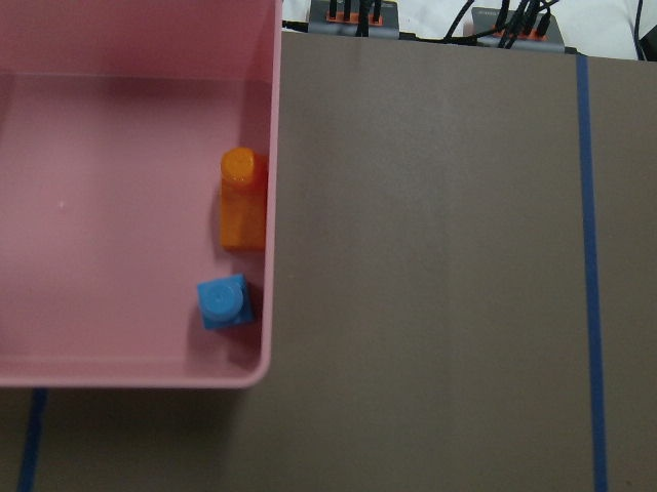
Relative to the camera, point column 68, row 18 sits at a depth of 31.7 cm.
Point column 206, row 433 and point column 587, row 135 sit about 37.7 cm from each other.
From the lens, point column 587, row 135 is about 39.3 cm away.
Measured from the camera, point column 185, row 306 is 34.2 cm away.
Looking through the camera, point column 41, row 419 is about 32.1 cm away.
In camera coordinates, point column 319, row 332 has a depth of 34.5 cm.
A straight line from point column 36, row 58 to point column 68, row 18 would be 6.2 cm long.
The camera sees point column 206, row 433 at a depth of 32.6 cm.
